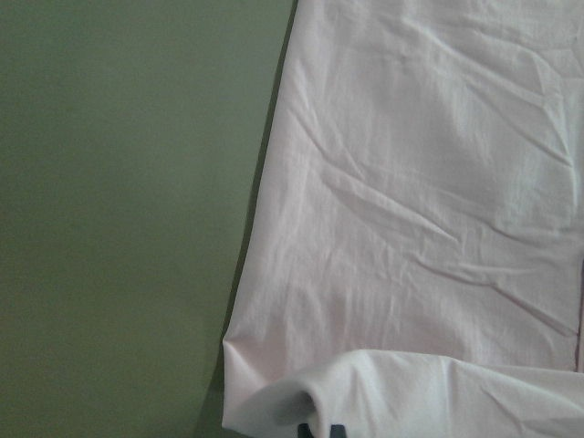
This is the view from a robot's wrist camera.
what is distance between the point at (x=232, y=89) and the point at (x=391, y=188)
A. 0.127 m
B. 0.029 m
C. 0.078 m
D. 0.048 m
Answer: A
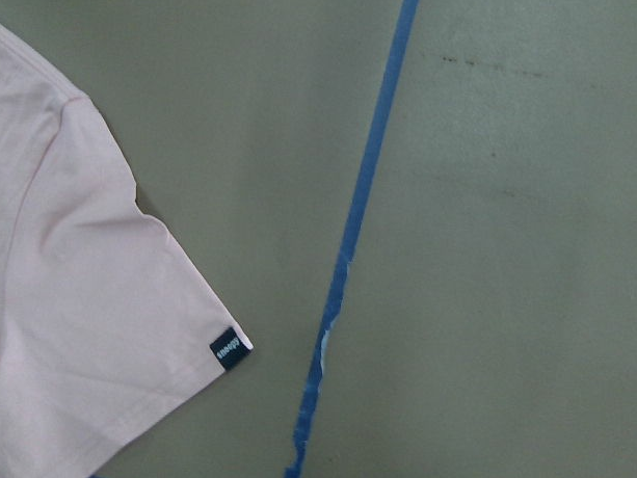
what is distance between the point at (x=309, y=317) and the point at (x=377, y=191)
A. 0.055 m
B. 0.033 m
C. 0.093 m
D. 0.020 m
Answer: C
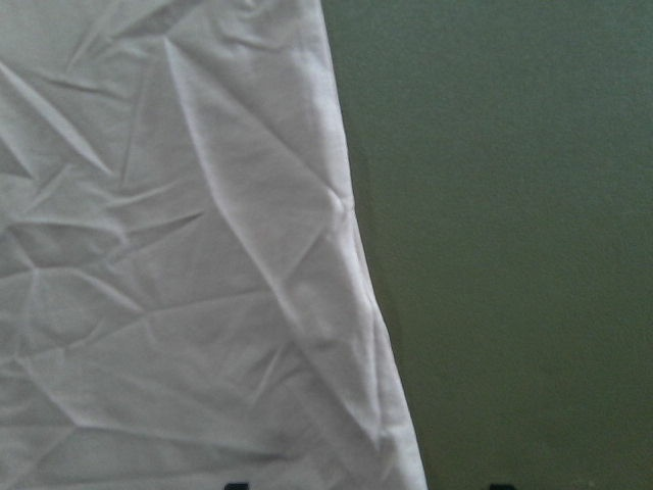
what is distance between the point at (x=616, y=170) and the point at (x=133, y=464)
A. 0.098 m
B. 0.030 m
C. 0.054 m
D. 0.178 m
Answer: D
